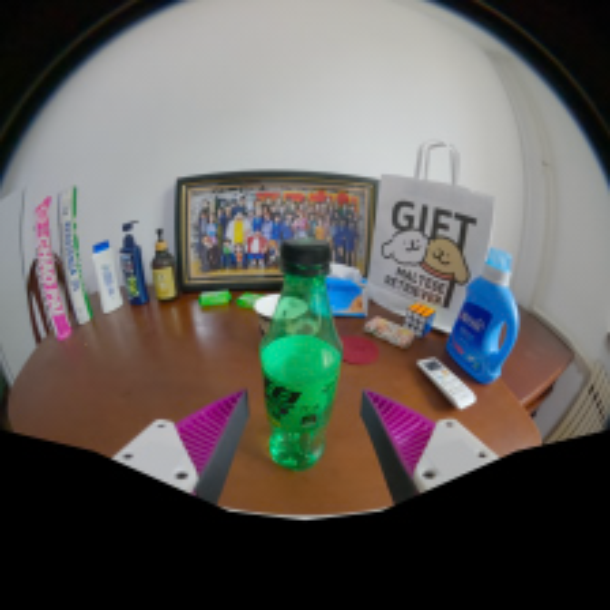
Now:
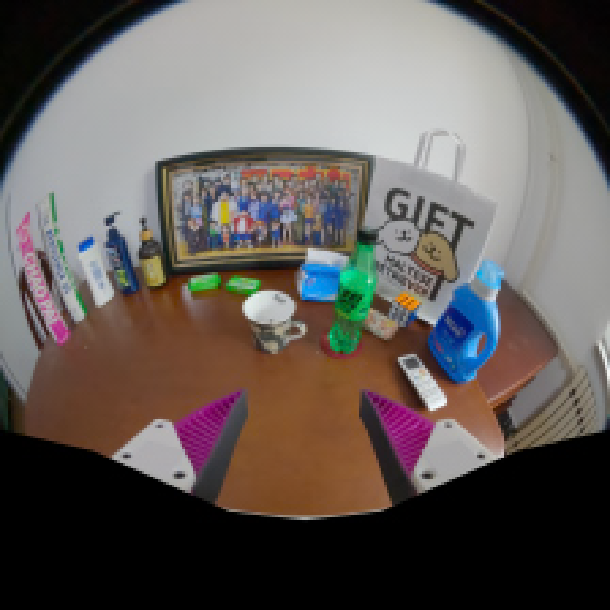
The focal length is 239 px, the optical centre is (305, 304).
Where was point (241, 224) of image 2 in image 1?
[254, 244]
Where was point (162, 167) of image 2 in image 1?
[181, 184]
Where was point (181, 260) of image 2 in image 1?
[193, 277]
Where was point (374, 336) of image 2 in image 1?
[390, 344]
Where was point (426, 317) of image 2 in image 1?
[441, 325]
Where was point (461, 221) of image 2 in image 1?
[464, 221]
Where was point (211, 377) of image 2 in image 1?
[214, 378]
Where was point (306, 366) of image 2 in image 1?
hidden
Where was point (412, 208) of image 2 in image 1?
[418, 217]
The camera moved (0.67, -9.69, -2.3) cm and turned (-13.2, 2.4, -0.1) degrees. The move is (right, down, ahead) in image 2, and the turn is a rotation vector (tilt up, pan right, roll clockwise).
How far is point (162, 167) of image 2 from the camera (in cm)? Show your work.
Same point in image 1: (181, 184)
Lens distortion: too large to triangulate
Estimated depth ≈ 47.3 cm
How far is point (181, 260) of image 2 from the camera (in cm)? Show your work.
Same point in image 1: (193, 277)
Lens distortion: too large to triangulate
Estimated depth ≈ 63.7 cm
